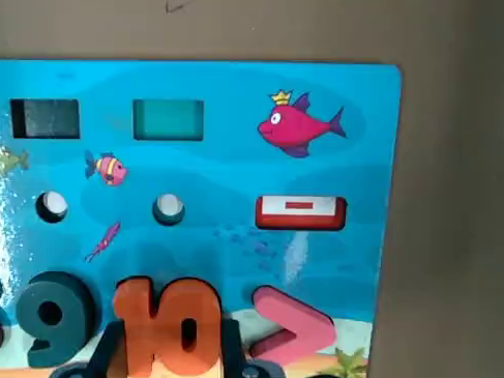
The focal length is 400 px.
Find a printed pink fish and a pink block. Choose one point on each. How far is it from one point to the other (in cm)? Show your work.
Printed pink fish: pixel (108, 166), depth ≈ 14.8 cm
Pink block: pixel (307, 331), depth ≈ 15.2 cm
Offset across the image ≈ 9.8 cm
Depth offset = 15.2 − 14.8 = 0.4 cm
Straight-line distance = √(offset across the image² + depth offset²) = √(9.8² + 0.4²) = 9.8 cm
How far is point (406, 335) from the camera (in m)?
0.16
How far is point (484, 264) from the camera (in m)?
0.15
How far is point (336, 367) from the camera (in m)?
0.16
